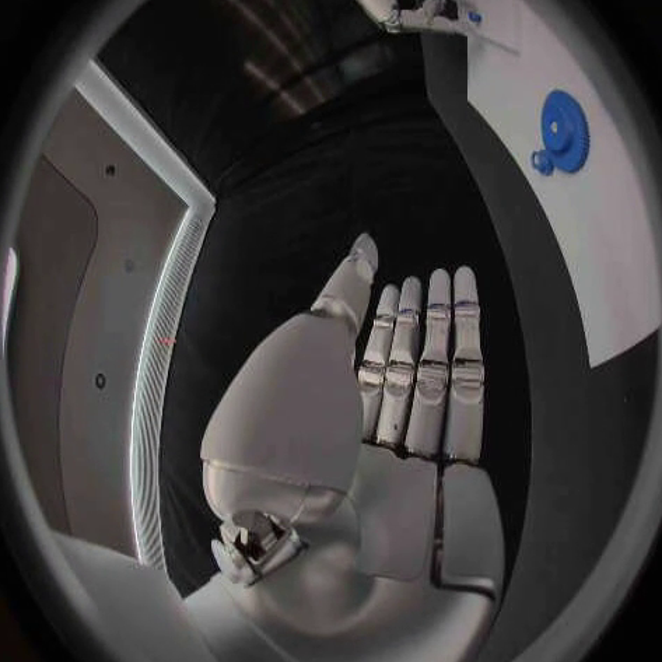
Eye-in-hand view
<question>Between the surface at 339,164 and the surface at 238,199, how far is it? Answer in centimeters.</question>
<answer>80.4 cm</answer>
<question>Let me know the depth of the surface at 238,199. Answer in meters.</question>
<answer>1.197 m</answer>
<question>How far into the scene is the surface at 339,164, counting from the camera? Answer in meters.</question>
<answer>0.867 m</answer>
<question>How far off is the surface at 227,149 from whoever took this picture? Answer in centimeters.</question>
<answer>105.1 cm</answer>
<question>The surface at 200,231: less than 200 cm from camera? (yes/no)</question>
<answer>yes</answer>
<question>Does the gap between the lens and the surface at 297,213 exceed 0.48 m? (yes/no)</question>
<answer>yes</answer>
